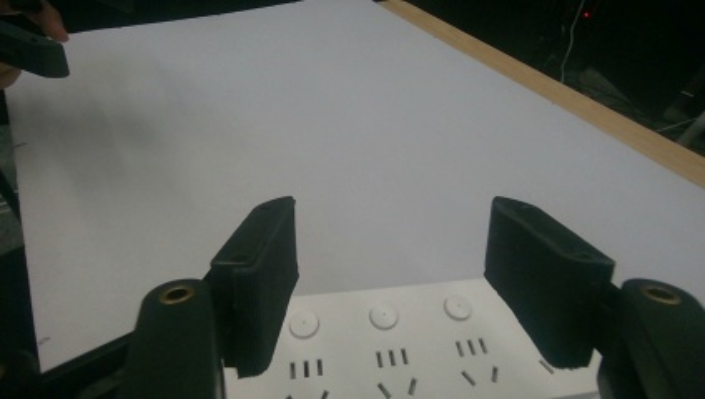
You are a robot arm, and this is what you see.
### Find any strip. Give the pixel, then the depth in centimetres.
(391, 341), 19 cm

